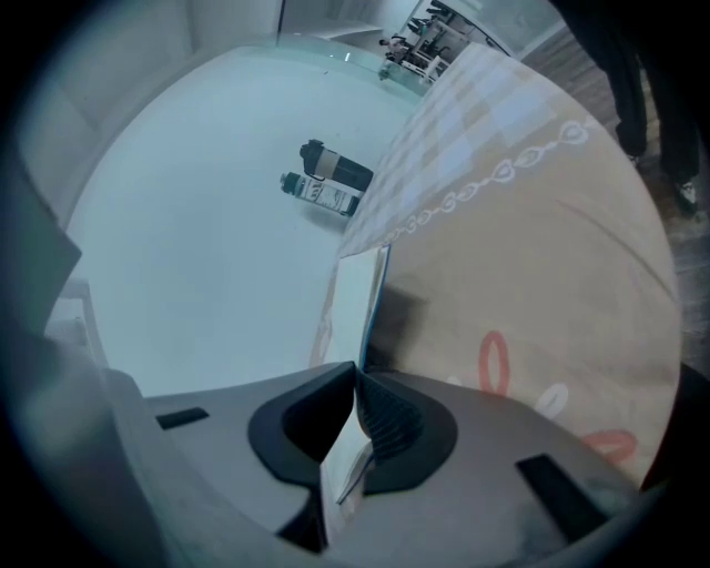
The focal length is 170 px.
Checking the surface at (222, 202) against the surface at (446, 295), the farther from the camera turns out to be the surface at (222, 202).
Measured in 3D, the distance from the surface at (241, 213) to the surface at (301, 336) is 17.7 in.
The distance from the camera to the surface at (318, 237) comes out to 21.5 in.
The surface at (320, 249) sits 21.4 in from the camera.
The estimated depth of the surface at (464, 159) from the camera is 4.0 in.
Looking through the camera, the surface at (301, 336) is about 19.3 in away.
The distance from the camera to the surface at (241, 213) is 18.3 in.
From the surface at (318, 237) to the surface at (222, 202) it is 14.3 in.
